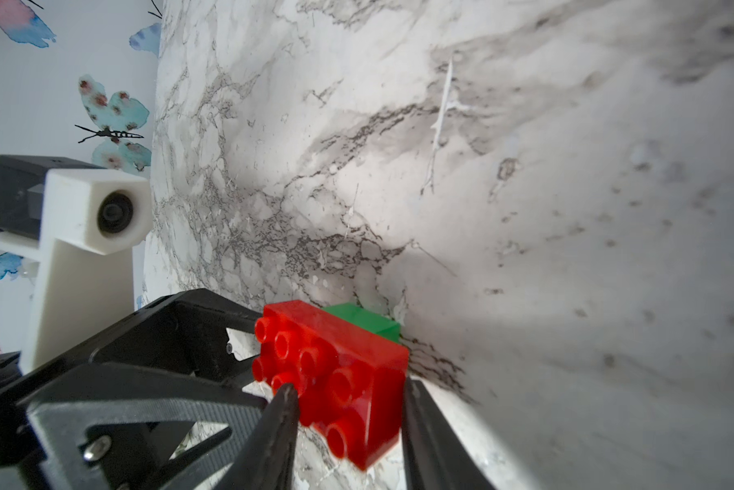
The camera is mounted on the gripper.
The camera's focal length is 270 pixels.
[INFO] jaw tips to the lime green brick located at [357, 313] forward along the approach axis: 34 mm
